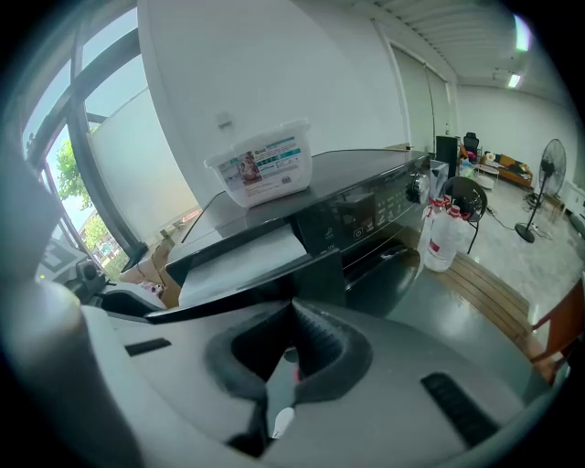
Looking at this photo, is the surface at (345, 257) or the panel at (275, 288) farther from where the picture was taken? The surface at (345, 257)
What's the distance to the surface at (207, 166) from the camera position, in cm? 17.8 cm
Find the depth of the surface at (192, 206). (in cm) 100.4 cm
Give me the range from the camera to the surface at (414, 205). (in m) 0.246 m
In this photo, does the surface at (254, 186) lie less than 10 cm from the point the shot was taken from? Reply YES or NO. NO
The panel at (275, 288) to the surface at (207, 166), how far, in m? 0.197 m
